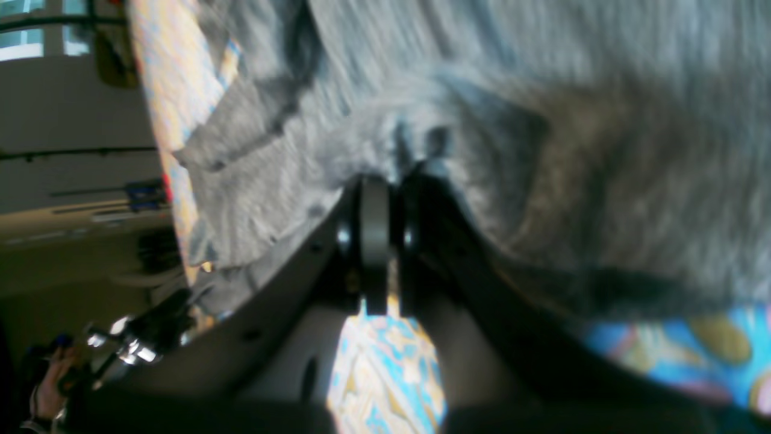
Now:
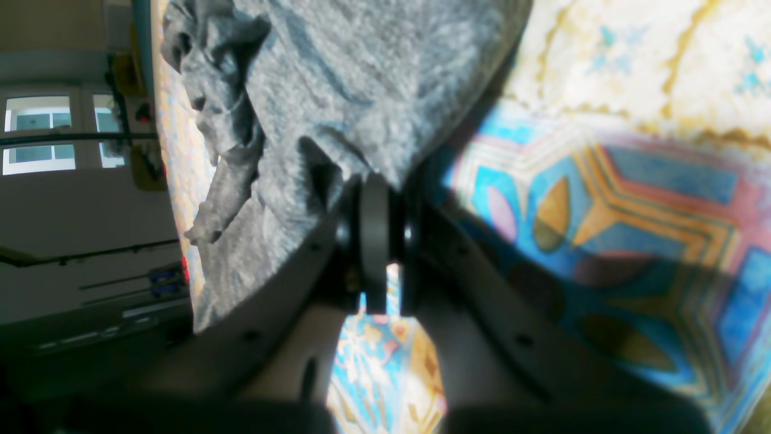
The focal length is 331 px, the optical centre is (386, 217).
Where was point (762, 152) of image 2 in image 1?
out of view
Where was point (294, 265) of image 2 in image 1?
on the gripper
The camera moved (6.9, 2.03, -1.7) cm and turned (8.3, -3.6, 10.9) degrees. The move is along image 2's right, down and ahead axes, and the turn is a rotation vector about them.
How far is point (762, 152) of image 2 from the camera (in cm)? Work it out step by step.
Match in image 1: out of view, so can't triangulate
Depth ~ 7.4 cm
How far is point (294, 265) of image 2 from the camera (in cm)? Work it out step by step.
Match in image 1: it moves with the camera, so can't triangulate
Depth ~ 7.8 cm
